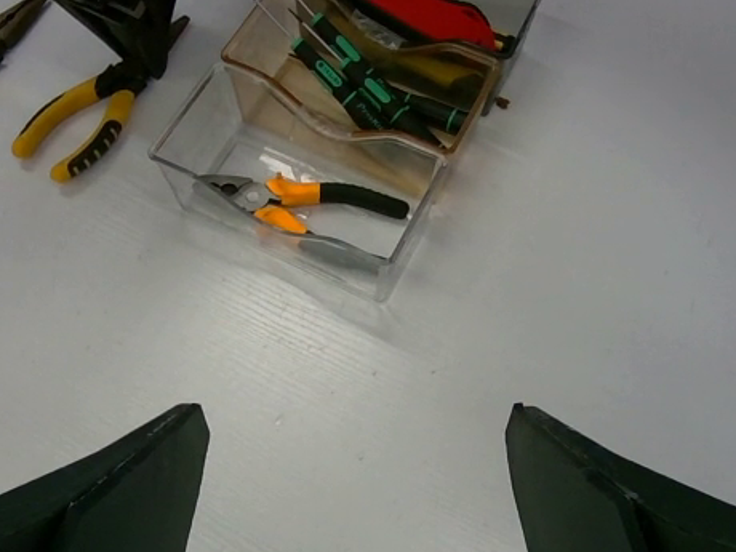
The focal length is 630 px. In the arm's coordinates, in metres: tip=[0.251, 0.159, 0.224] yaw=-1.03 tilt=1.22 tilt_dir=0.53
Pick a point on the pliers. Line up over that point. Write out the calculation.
Pliers: at (268, 200)
Going straight down, the gripper lands at: (351, 506)
Error right in the image ≈ -0.054 m
Error up in the image ≈ 0.193 m
Image right, in the arm's axes = (cos(yaw), sin(yaw)) = (cos(-1.03), sin(-1.03)) = (0.515, -0.857)
Image up, in the arm's axes = (-sin(yaw), cos(yaw)) = (0.857, 0.515)
Move = error right × image right + error up × image up = -0.054 × (0.515, -0.857) + 0.193 × (0.857, 0.515) = (0.138, 0.146) m
Goal = tip + move = (0.251, 0.159) + (0.138, 0.146) = (0.389, 0.305) m
Length of the move = √(0.138² + 0.146²) = 0.201 m
Lined up to begin with (within 0.02 m)? 0.201 ≥ 0.02, so no
